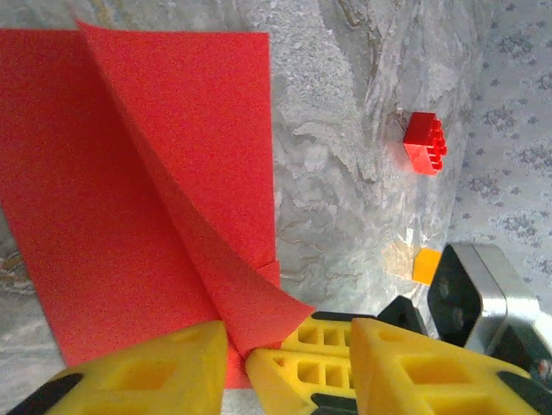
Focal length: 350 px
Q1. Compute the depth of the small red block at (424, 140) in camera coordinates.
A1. 29.0 cm

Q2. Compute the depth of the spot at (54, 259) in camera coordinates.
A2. 9.5 cm

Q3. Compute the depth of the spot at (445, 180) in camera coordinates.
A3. 47.5 cm

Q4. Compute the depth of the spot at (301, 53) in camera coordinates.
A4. 16.3 cm

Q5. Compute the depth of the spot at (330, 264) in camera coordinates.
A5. 23.6 cm

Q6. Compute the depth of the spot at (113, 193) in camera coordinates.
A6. 10.3 cm

